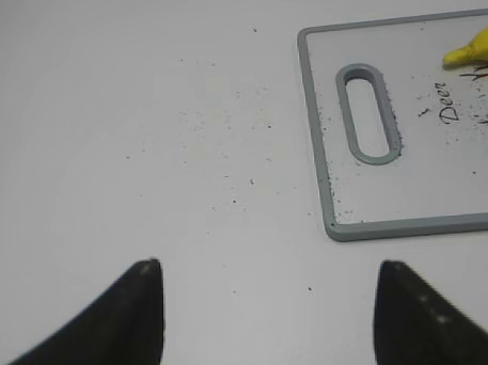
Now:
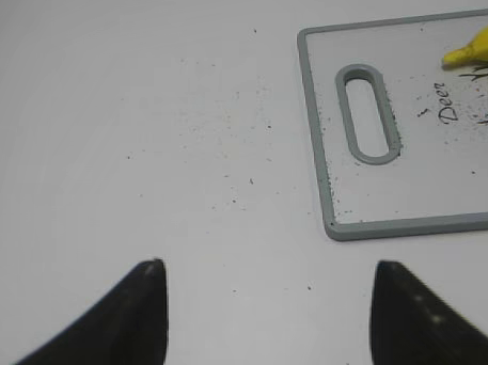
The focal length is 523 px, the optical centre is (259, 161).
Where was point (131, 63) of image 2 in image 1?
[131, 63]
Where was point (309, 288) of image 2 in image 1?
[309, 289]
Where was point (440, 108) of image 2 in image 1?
[441, 108]
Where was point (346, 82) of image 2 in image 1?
[346, 82]
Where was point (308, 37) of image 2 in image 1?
[308, 37]
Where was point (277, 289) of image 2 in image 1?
[277, 290]
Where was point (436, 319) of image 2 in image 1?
on the gripper
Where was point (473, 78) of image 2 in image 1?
[474, 78]
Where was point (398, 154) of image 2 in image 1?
[399, 154]
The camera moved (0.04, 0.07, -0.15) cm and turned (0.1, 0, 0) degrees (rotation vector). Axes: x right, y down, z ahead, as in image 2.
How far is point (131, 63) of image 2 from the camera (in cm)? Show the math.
Match in image 1: (131, 63)
Lens distortion: small
Without the rotation = (131, 63) rotated by (-0.1, 0, 0) degrees = (131, 64)
Shift in y = 64 − 63 = 1 px, too small to triangulate
Depth ≈ 50.3 cm
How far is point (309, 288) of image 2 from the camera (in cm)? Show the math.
Match in image 1: (309, 289)
Lens distortion: small
Without the rotation = (309, 289) rotated by (-0.1, 0, 0) degrees = (309, 290)
Shift in y = 290 − 288 = 2 px, too small to triangulate
Depth ≈ 35.0 cm
